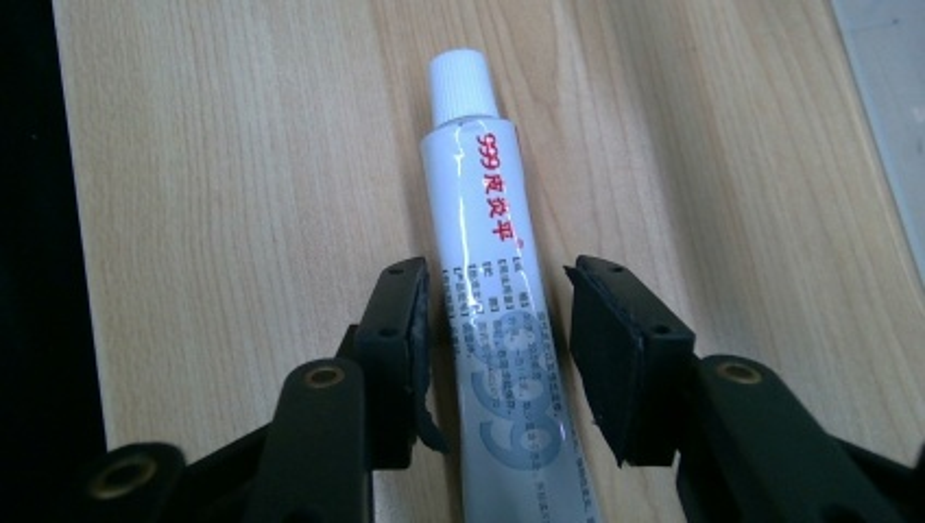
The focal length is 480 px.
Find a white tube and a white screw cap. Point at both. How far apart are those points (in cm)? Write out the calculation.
White tube: at (524, 469), depth ≈ 9.2 cm
White screw cap: at (461, 79), depth ≈ 10.4 cm
Gap across the image ≈ 8.2 cm
Depth gap = 10.4 − 9.2 = 1.2 cm
Total distance = √(gap across the image² + depth gap²) = √(8.2² + 1.2²) = 8.3 cm
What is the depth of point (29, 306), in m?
0.12
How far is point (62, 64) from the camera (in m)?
0.12
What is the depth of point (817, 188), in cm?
11.3
